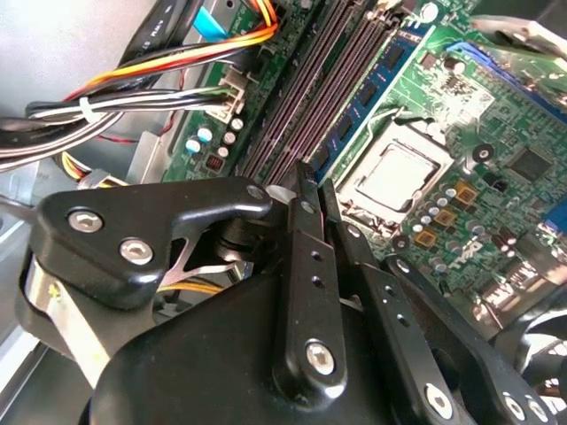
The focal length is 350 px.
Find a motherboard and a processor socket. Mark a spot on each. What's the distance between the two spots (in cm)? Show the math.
Motherboard: at (434, 121), depth ≈ 18.9 cm
Processor socket: at (404, 163), depth ≈ 19.9 cm
Gap in the image plane ≈ 2.5 cm
Depth gap = 19.9 - 18.9 = 1.0 cm
Total distance = √(gap in the image plane² + depth gap²) = √(2.5² + 1.0²) = 2.7 cm
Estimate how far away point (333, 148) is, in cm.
16.3
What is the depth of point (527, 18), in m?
0.110
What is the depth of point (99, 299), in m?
0.070
